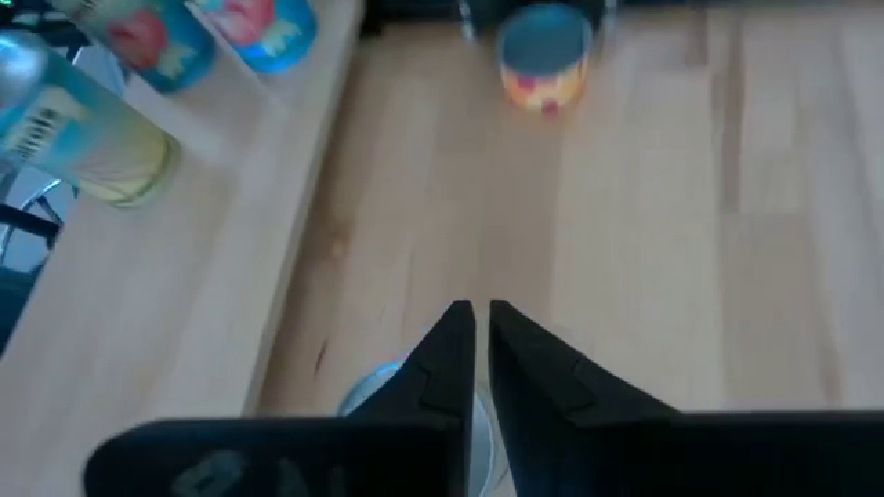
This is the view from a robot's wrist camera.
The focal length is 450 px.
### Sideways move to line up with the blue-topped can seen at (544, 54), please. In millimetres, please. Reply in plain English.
Around 61mm to the right.

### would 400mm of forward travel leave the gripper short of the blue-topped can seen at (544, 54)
nope

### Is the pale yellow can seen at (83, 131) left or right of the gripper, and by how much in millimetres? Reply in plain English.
My estimate is 226mm to the left.

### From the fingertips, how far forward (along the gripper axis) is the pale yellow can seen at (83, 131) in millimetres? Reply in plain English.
Estimated 178mm.

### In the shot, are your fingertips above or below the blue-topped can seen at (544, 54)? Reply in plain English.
The fingertips appear below the blue-topped can seen at (544, 54) in the shot.

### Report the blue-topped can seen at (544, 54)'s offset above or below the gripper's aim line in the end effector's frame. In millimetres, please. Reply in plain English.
You'd move 71mm up.

